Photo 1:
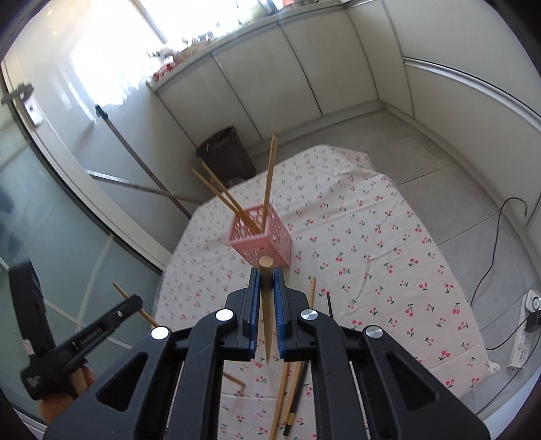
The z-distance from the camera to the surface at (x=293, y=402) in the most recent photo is 21.0 centimetres.
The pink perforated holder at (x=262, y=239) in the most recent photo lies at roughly 31.2 centimetres from the camera.
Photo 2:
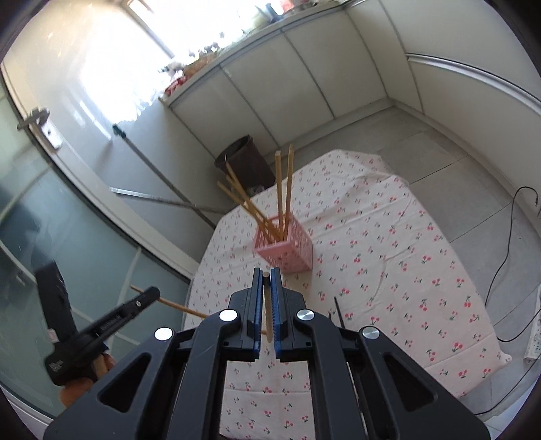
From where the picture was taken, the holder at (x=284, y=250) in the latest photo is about 35.0 centimetres away.
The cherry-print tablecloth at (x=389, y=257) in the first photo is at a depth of 28.9 centimetres.
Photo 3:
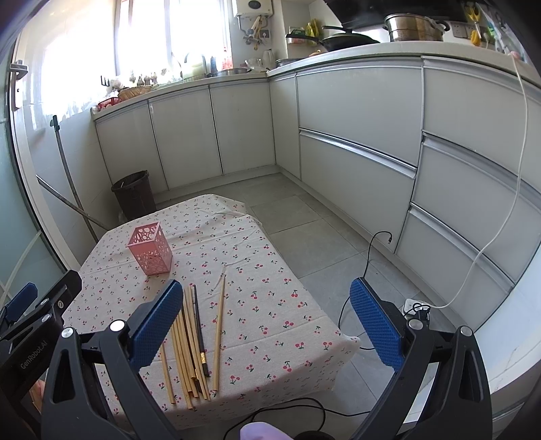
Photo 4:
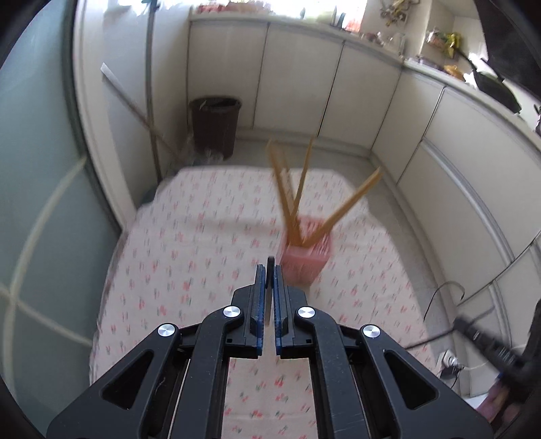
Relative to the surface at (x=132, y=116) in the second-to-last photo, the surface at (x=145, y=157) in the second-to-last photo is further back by 17.3 centimetres.
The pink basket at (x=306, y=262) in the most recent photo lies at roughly 29.9 centimetres from the camera.
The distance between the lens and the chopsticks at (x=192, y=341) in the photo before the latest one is 29.6 centimetres.
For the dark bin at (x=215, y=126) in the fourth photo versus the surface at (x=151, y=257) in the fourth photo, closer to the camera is the surface at (x=151, y=257) in the fourth photo.
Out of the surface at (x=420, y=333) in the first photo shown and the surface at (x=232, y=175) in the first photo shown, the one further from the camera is the surface at (x=232, y=175) in the first photo shown.
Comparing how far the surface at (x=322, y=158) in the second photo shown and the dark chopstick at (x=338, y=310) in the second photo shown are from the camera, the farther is the surface at (x=322, y=158) in the second photo shown.
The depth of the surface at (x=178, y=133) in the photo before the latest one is 117.1 centimetres.
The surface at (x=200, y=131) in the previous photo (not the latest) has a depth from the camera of 122.3 centimetres.
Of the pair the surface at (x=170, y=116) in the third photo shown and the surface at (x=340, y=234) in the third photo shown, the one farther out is the surface at (x=170, y=116) in the third photo shown.
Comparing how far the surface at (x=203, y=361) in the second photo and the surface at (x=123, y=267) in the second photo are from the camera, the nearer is the surface at (x=203, y=361) in the second photo.
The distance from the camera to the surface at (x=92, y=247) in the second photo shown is 37.7 centimetres.
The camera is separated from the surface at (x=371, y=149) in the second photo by 91.4 centimetres.
